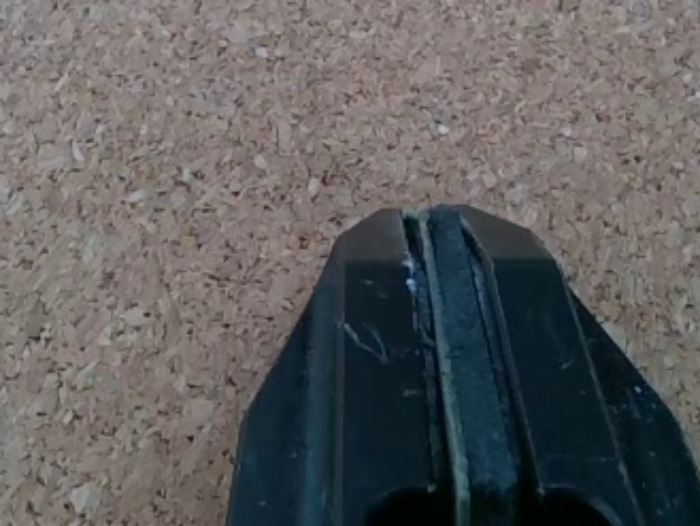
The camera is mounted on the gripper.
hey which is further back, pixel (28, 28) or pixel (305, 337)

pixel (28, 28)

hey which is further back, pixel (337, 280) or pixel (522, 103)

pixel (522, 103)

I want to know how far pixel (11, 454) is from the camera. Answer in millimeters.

99

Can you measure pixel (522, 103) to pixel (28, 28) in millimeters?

77

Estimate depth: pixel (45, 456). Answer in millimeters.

99

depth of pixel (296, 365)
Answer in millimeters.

82

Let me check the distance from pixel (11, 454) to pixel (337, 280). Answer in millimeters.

47

